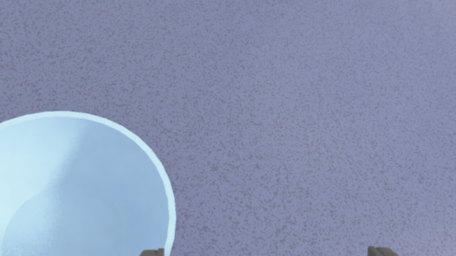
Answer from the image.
> find the forward offset of the spot at x=206, y=180 from the fingertips along the gripper's pointing direction
~3.3 in.
> In the left-right direction, how far is the bowl at pixel x=80, y=188 from the fingers?
3.6 in to the left.
> left or right for the spot at x=206, y=180
Left.
> Fingertips: closer than 7 in to the spot at x=202, y=195? (yes/no)
Yes.
